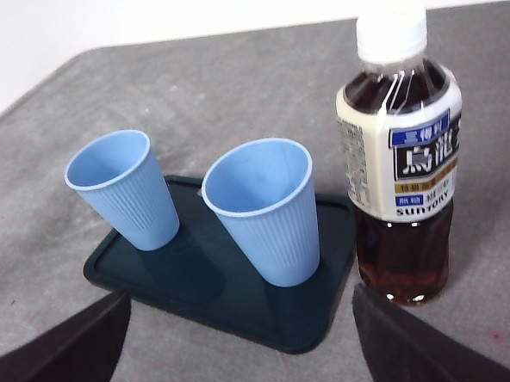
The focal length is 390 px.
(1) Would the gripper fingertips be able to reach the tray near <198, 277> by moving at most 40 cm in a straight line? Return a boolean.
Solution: True
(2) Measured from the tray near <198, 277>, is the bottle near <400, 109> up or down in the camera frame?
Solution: up
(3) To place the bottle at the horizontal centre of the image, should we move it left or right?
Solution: left
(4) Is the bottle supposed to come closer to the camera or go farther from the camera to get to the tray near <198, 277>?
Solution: farther
